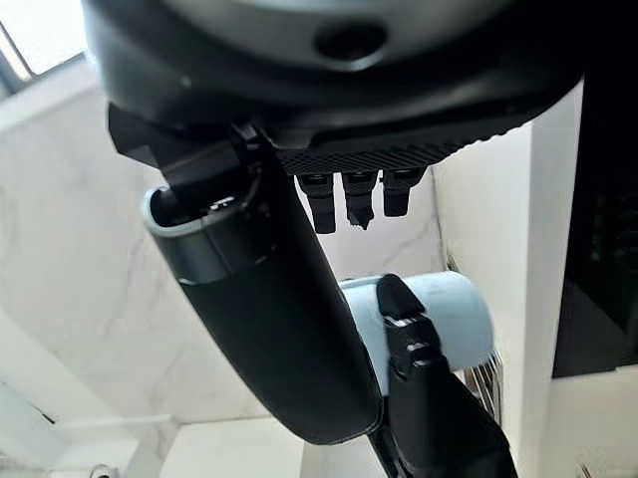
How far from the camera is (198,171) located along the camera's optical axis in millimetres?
60

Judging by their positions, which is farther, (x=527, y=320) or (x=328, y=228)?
(x=527, y=320)

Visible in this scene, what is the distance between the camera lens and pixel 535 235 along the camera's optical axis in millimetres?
320

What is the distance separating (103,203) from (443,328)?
2.849 feet

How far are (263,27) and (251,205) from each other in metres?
0.030

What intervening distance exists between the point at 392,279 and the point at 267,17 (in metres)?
0.154

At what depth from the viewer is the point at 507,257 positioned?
382 millimetres

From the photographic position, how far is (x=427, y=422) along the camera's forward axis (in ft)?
0.411

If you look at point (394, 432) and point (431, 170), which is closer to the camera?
point (394, 432)

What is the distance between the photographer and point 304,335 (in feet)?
0.249

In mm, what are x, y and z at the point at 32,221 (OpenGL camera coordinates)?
(-772, 76, -817)

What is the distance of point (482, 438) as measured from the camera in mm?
129

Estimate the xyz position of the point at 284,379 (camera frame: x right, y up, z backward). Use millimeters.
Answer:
(-9, -35, -80)

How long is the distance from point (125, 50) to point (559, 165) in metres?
0.349

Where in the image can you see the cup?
(439, 319)

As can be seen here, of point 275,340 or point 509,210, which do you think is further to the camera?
point 509,210

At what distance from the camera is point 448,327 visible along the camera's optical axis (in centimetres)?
17.6

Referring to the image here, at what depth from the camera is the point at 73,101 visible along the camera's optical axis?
64.7cm
